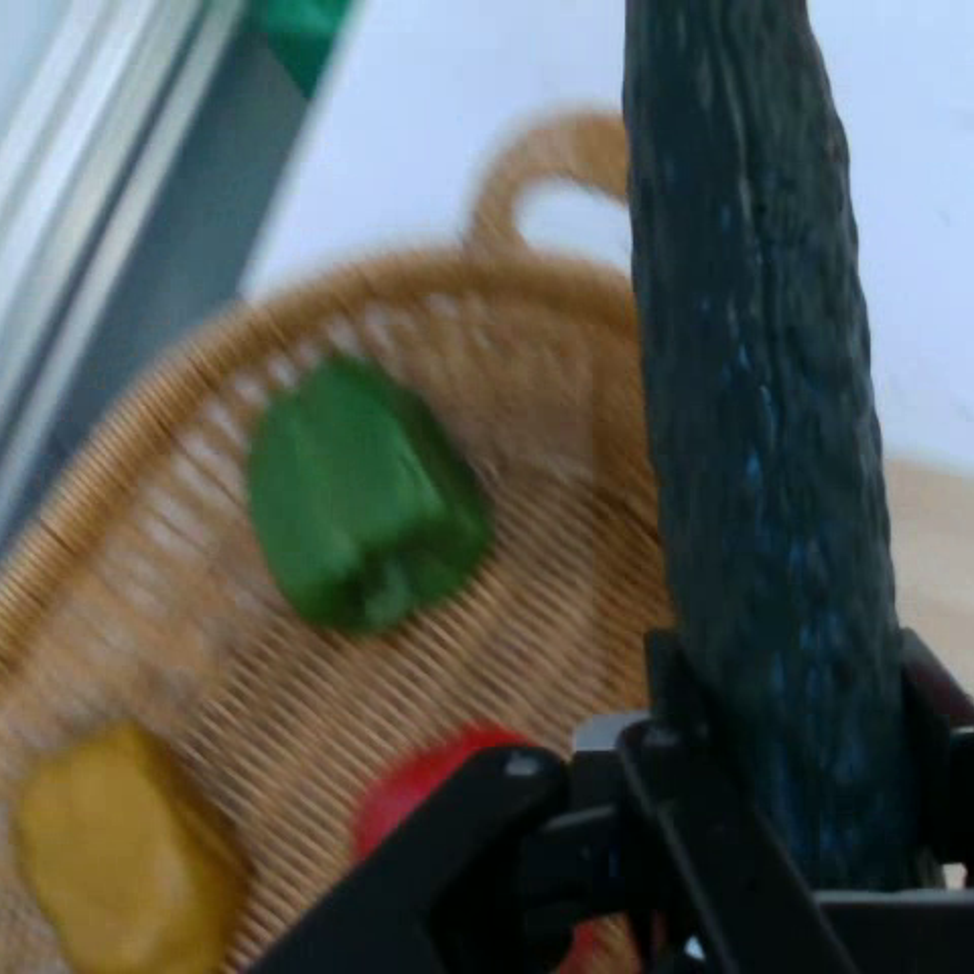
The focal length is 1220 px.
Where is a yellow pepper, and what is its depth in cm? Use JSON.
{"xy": [122, 853], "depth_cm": 37.9}
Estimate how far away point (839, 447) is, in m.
0.146
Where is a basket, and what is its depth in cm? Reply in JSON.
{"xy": [114, 609], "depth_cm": 43.0}
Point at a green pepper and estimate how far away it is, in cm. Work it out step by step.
Pixel: (362, 494)
Endpoints: (280, 392), (428, 605)
Size in pixels = √((428 − 280)² + (605 − 392)²) = 259 px
Actual size ≈ 8.7 cm
Depth = focal length × actual size ÷ size in pixels = 1220 × 8.7 ÷ 259 = 41.0 cm
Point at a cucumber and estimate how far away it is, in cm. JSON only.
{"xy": [761, 469], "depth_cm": 14.4}
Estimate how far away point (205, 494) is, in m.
0.440
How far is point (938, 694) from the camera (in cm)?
14.9
